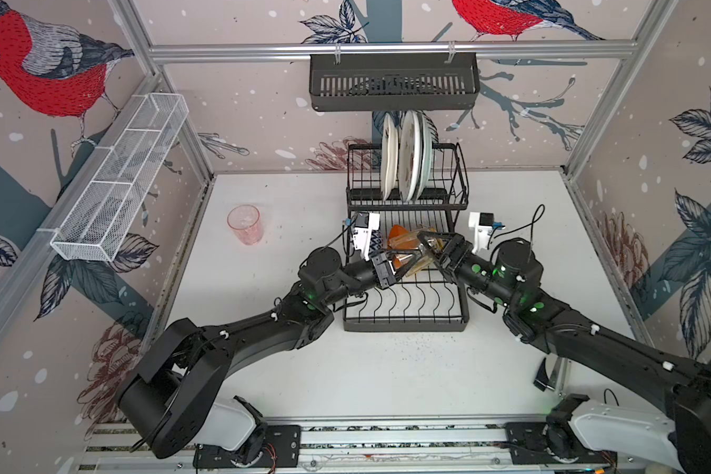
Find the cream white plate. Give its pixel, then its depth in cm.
(389, 140), 76.2 cm
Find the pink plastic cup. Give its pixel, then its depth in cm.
(247, 221), 102.1 cm
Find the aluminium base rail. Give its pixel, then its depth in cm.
(441, 455), 73.8 cm
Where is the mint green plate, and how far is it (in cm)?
(419, 133), 76.8 cm
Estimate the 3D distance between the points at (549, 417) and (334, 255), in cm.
48.5
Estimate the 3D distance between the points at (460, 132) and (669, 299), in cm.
66.5
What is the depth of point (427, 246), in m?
0.722
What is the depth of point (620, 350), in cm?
50.6
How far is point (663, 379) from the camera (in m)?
0.455
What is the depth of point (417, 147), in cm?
75.6
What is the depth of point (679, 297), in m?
0.832
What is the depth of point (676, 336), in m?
0.846
